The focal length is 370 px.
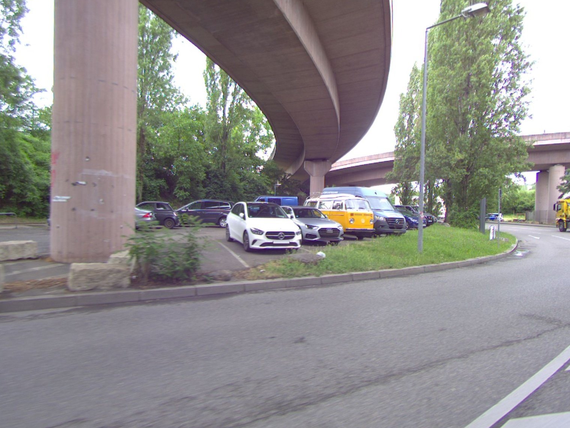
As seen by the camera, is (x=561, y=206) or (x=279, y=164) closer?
(x=561, y=206)

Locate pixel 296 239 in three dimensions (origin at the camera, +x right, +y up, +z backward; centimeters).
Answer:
(35, -79, -1174)

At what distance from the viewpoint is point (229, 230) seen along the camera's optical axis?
1379 centimetres

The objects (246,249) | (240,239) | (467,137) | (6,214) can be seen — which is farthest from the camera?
(467,137)

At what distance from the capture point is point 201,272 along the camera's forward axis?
8199 mm

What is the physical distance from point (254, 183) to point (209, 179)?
9.83 metres

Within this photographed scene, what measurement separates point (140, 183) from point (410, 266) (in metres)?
25.4

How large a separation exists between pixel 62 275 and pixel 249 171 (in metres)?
41.2

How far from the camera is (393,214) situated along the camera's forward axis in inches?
720

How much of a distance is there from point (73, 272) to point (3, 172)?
20.0 metres

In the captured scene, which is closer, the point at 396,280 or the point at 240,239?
the point at 396,280

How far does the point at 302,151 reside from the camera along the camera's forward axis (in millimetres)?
51400

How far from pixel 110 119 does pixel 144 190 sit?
941 inches

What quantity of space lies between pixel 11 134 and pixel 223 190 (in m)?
20.1

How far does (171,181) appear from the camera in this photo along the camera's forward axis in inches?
1447

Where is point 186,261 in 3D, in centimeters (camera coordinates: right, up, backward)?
(-207, -96, -772)

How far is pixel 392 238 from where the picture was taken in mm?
15047

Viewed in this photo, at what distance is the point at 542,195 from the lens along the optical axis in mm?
63578

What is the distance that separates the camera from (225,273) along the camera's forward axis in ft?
26.5

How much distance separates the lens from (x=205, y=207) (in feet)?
76.2

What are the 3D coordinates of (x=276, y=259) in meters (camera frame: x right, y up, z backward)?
(-0.23, -1.18, -10.02)

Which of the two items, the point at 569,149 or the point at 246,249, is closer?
the point at 246,249

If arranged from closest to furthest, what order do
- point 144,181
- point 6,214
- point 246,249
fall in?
point 246,249, point 6,214, point 144,181
